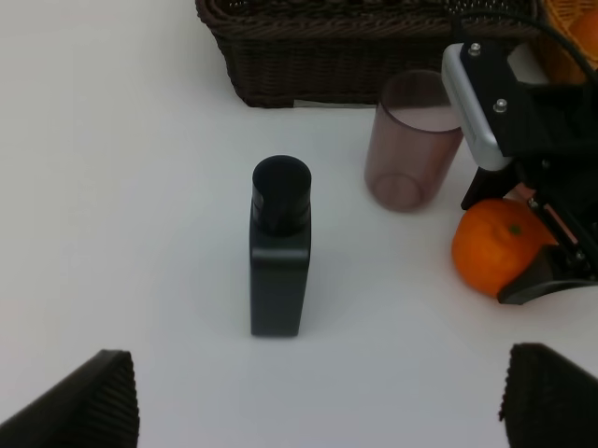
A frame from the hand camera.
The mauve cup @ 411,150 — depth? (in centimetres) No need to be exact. approx. 40 centimetres
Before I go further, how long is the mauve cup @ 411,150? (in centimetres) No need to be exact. approx. 11 centimetres
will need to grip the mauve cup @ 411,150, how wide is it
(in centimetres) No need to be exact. approx. 6 centimetres
